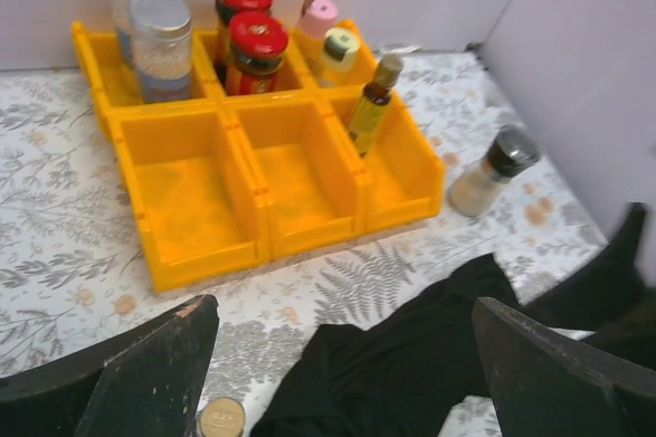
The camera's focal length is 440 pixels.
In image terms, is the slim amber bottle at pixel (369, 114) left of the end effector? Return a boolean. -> false
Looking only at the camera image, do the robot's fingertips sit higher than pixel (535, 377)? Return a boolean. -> true
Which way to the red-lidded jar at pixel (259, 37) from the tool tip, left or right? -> left
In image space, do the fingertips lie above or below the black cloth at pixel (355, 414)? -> above
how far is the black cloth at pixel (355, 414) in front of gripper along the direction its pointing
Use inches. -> 2.8
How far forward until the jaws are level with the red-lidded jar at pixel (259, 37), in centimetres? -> 40.1
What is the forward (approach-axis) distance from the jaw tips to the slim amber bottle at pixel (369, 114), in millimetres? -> 402
